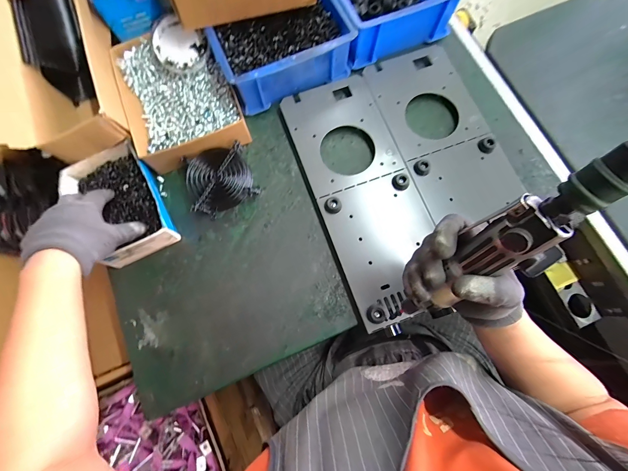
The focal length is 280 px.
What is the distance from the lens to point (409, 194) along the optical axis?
0.423m

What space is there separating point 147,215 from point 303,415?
0.339 meters

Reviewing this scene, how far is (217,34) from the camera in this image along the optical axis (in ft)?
1.421

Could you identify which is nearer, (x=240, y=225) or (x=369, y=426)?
(x=369, y=426)

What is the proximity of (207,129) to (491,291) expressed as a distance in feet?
1.412

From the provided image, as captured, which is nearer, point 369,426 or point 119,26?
point 369,426

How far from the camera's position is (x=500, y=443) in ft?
0.712

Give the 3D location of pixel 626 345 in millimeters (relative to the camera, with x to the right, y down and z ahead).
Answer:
(490, 172, 440)

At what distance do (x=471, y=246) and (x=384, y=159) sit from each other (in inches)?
9.33

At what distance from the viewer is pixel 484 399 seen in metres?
0.268

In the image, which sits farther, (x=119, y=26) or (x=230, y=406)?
(x=230, y=406)

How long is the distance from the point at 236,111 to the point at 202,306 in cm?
29.7

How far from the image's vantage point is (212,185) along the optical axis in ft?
1.369

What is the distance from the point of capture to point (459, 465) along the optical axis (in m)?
0.219

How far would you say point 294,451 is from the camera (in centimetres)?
24.0

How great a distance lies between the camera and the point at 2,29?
1.332 ft

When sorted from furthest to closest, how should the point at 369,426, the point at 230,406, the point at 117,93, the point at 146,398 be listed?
the point at 230,406 → the point at 117,93 → the point at 146,398 → the point at 369,426

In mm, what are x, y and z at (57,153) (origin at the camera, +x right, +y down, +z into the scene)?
(-354, -113, 388)

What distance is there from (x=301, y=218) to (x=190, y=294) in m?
0.199

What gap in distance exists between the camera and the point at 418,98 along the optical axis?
48.0cm

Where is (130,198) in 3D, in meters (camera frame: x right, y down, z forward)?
(-0.273, -0.055, 0.417)

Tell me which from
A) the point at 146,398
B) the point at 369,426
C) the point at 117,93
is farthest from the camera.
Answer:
the point at 117,93

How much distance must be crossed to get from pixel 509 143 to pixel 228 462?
683 mm
